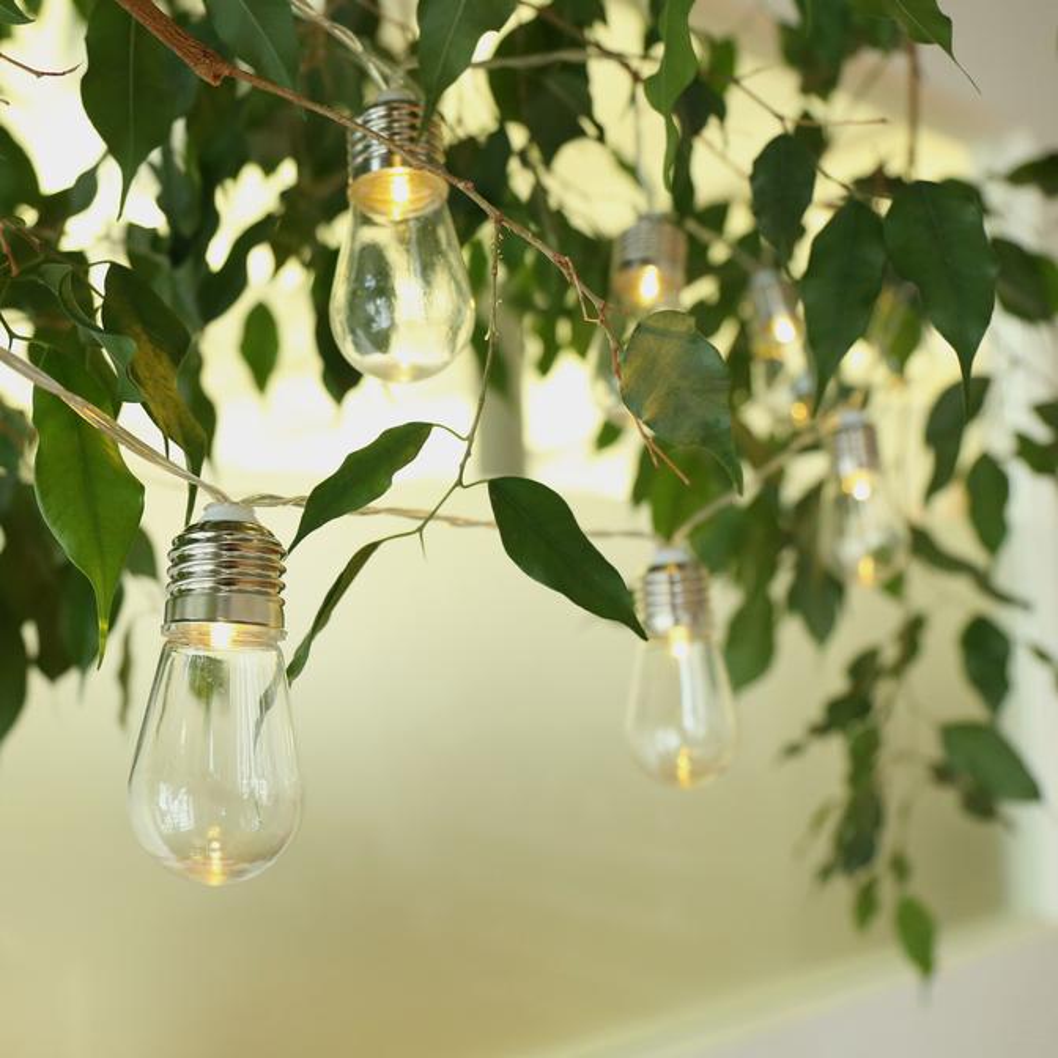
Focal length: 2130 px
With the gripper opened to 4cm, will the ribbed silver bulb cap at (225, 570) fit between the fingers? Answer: yes
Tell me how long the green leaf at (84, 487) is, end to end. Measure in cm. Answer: It's about 6.8cm long.
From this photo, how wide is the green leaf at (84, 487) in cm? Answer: 2.2cm wide.
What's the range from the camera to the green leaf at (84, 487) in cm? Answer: Roughly 47.6cm from the viewpoint.
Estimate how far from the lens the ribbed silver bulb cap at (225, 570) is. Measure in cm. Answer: I'd say 47.9cm.
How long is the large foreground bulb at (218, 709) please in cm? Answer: It measures roughly 8.5cm.
